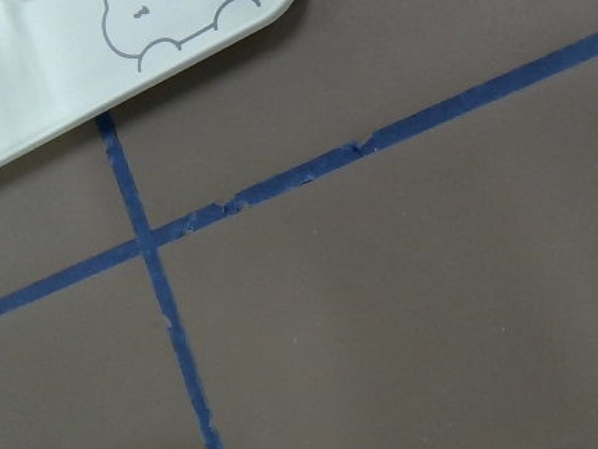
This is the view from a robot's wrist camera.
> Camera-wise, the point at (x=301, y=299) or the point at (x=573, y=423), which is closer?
Pretty sure it's the point at (x=573, y=423).
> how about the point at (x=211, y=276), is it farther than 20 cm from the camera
Yes
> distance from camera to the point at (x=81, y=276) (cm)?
Roughly 37.6 cm from the viewpoint.
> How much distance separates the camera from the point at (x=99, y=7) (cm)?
The camera is 36.9 cm from the point at (x=99, y=7).
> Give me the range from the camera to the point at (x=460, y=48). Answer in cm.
Its depth is about 30.1 cm.
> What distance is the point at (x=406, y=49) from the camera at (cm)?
Around 31.0 cm.
